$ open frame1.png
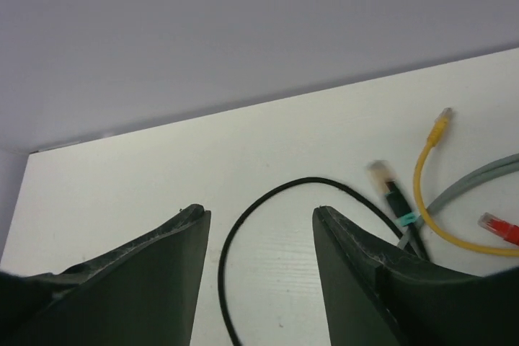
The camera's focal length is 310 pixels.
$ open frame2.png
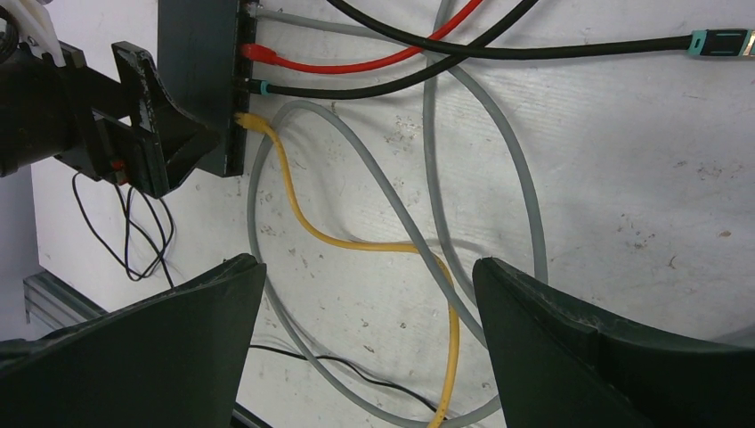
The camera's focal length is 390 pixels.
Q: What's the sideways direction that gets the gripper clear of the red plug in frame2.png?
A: Right
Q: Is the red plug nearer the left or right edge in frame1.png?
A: Right
